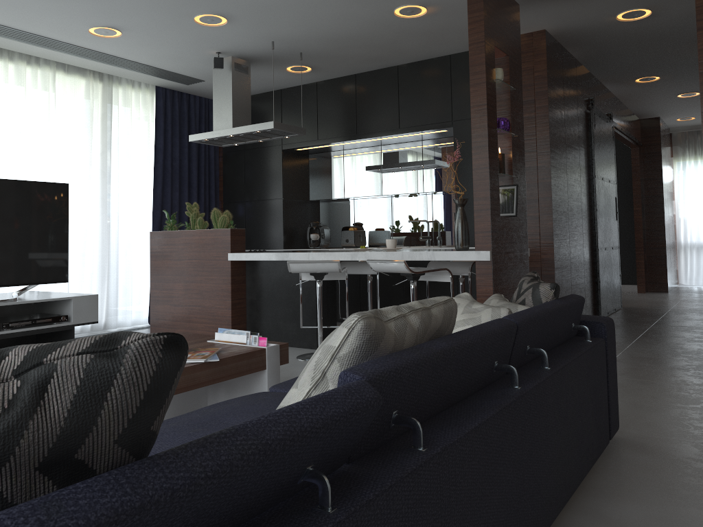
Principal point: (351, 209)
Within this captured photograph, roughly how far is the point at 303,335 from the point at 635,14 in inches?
142

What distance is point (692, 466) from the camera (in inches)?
86.2

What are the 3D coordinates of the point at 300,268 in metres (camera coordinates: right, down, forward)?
(-0.36, 0.41, 4.23)

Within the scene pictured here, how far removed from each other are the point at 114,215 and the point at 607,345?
5.07 meters

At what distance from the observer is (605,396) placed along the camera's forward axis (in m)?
2.34

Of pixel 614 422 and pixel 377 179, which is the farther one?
pixel 377 179

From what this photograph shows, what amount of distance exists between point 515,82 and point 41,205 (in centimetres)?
341

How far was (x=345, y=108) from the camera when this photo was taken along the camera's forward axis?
6.27 metres

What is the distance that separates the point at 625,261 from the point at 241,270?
6.37m

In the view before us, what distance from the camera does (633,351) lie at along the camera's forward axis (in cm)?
437

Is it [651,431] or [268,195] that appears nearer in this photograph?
[651,431]

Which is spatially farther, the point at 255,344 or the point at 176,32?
the point at 176,32

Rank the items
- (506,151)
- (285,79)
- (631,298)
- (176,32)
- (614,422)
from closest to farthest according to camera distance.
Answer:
(614,422)
(506,151)
(176,32)
(285,79)
(631,298)

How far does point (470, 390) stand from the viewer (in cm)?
151

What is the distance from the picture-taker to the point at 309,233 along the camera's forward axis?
6.77 m

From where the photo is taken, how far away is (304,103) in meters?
6.58

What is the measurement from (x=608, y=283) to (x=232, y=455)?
637 cm

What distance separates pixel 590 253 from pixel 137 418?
5.92 m

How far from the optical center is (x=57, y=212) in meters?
4.24

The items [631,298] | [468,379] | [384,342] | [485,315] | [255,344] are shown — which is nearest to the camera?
[384,342]

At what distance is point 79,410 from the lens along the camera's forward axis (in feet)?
2.01

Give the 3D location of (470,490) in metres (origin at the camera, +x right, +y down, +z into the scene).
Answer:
(0.25, 0.58, 1.25)

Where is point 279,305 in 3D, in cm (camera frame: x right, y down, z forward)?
(-59, 78, 493)
